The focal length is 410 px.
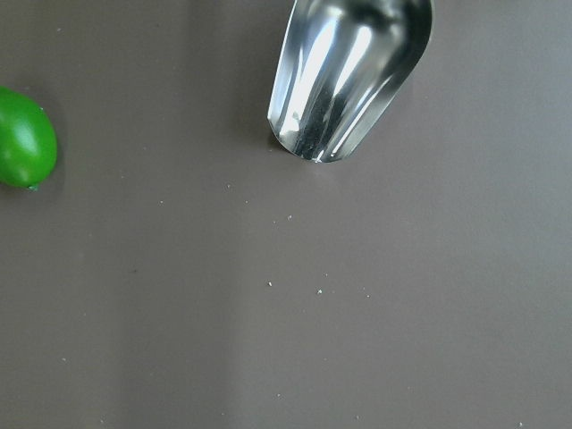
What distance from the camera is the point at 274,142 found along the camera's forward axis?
324 millimetres

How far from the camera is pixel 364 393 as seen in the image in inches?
12.77

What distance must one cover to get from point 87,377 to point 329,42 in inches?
12.45

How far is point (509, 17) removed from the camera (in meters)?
0.325

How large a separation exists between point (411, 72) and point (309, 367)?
0.234 meters

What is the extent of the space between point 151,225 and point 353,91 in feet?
0.606

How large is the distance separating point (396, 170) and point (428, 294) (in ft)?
0.331

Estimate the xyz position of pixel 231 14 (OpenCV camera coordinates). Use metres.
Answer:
(-0.043, -0.156, 0.324)

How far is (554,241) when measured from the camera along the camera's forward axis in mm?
325

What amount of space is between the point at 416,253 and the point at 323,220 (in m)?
0.077

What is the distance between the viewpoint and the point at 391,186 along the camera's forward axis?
324mm

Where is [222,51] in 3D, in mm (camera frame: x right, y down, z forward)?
(-51, -127, 324)

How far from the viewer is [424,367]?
324 mm

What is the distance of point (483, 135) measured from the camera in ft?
1.065

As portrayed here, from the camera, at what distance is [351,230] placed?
324 millimetres

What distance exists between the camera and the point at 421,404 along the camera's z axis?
324 millimetres

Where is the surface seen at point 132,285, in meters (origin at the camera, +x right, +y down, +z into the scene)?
(-0.121, 0.057, 0.324)

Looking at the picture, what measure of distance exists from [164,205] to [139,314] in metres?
0.088
